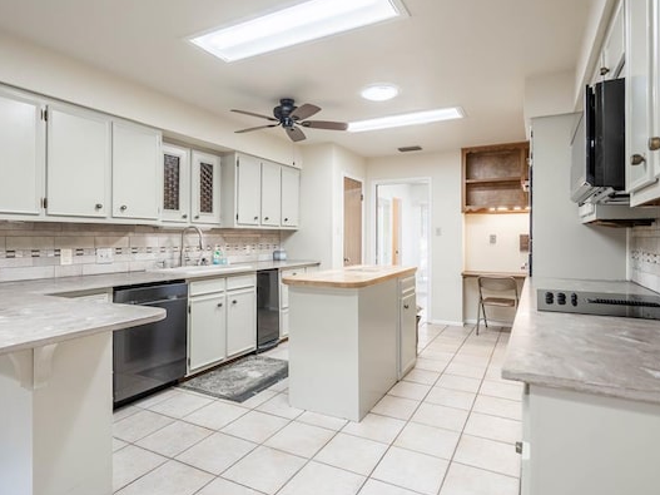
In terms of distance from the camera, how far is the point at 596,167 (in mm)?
1393

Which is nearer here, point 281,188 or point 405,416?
point 405,416

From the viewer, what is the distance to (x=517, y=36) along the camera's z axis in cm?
239

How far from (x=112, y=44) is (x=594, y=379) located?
302cm

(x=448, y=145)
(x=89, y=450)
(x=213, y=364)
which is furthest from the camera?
(x=448, y=145)

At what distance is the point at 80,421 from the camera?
1.59 metres

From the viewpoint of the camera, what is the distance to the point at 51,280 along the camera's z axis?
2.84 meters

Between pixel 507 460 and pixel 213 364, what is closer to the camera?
pixel 507 460

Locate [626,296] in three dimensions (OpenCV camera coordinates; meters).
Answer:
(1.51, 0.25, 2.00)

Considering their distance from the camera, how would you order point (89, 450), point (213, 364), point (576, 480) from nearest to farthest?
point (576, 480) → point (89, 450) → point (213, 364)

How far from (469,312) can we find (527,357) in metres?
4.67

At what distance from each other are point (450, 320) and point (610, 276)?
2811mm

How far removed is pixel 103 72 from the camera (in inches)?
114

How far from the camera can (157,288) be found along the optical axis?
295cm

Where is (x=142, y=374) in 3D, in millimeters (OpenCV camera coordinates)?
(-1340, 902, 2859)

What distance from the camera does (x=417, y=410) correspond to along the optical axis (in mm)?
2741

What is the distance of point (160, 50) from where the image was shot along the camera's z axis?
261 cm

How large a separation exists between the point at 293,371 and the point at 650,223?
7.77ft

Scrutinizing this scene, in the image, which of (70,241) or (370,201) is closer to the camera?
(70,241)

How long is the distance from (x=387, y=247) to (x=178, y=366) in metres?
4.86

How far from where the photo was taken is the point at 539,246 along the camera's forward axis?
2968mm

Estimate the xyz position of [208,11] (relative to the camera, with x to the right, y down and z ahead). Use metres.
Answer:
(-0.67, -1.29, 2.17)

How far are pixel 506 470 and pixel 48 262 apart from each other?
3.24 meters
